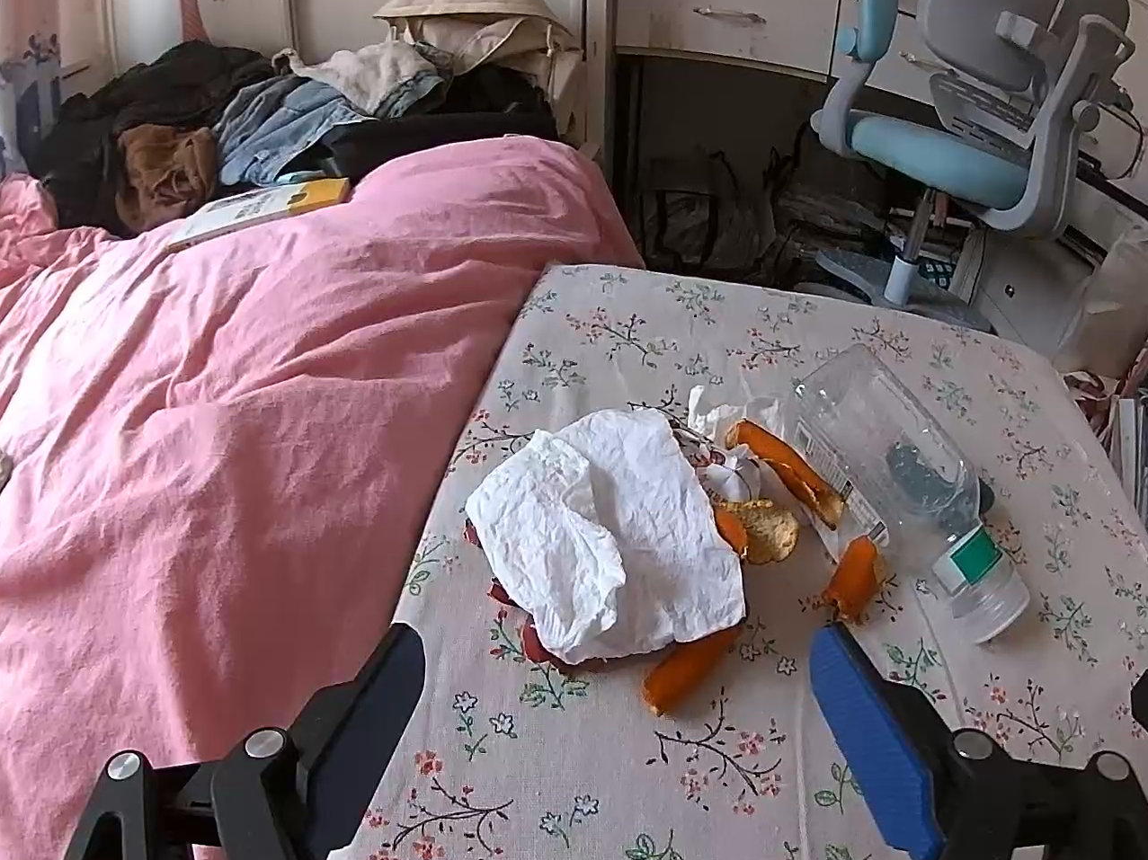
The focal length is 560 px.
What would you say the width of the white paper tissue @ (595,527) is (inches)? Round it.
3 in
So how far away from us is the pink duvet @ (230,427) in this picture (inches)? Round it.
9 in
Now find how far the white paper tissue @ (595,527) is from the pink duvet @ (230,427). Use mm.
199 mm
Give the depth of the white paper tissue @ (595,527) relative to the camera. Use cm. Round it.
20 cm
